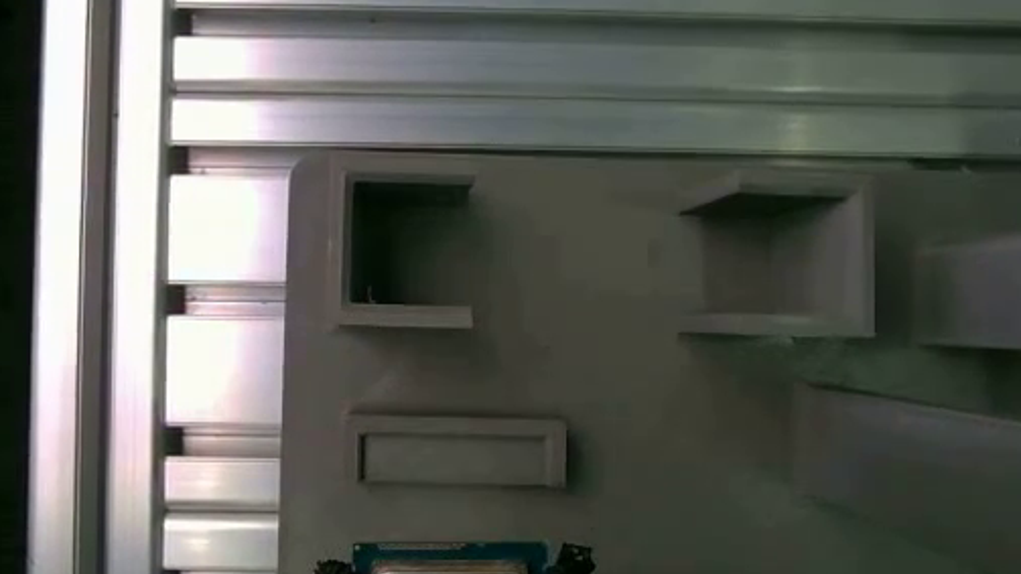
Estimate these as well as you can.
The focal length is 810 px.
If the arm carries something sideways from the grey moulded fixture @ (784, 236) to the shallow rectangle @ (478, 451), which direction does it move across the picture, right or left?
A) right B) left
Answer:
B)
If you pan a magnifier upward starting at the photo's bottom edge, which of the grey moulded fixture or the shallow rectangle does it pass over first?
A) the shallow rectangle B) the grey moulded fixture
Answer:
A)
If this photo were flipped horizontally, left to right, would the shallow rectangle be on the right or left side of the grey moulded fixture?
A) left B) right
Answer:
B)
